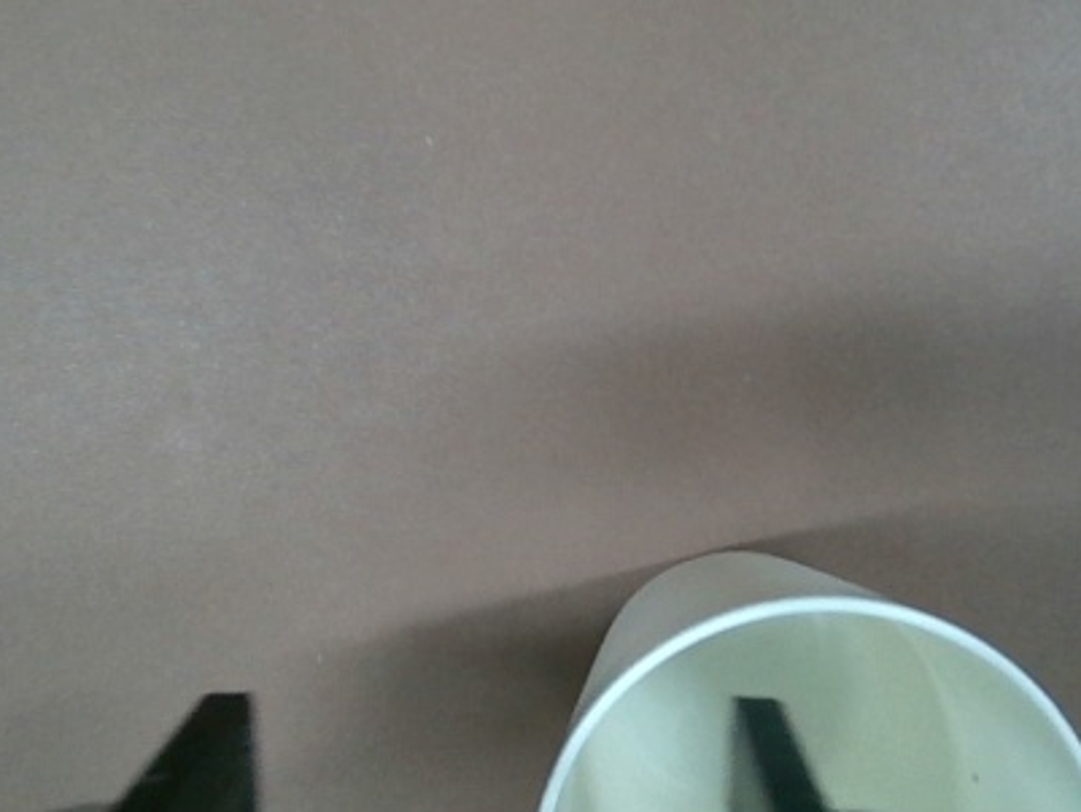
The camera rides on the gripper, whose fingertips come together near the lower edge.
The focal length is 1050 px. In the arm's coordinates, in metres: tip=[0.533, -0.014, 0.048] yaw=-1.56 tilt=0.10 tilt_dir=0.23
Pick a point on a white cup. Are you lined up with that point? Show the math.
White cup: pixel (920, 729)
Where the gripper would land: (513, 676)
Offset right in the image: about 0.078 m
Offset up in the image: about -0.006 m
Image right, in the arm's axes = (cos(yaw), sin(yaw)) = (cos(-1.56), sin(-1.56)) = (0.011, -1.000)
Image up, in the arm's axes = (-sin(yaw), cos(yaw)) = (1.000, 0.011)
Move = offset right * image right + offset up * image up = 0.078 * (0.011, -1.000) + (-0.006) * (1.000, 0.011) = (-0.005, -0.078) m
Goal = tip + move = (0.533, -0.014) + (-0.005, -0.078) = (0.528, -0.092) m
Distance to move = sqrt((-0.005)^2 + (-0.078)^2) = 0.078 m
Lined up (within 0.02 m)? 0.078 >= 0.02, so no
